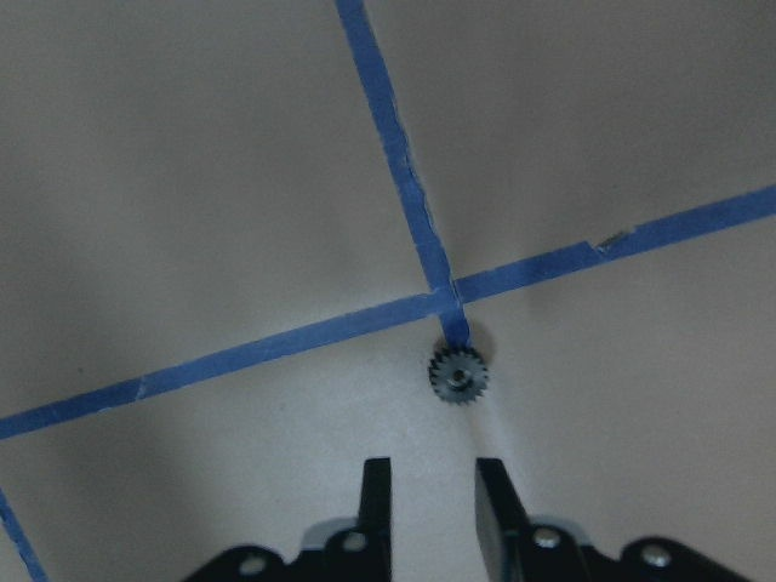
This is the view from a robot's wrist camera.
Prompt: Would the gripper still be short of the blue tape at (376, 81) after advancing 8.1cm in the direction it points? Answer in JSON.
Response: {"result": false}

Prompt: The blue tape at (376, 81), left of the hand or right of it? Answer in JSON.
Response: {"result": "left"}

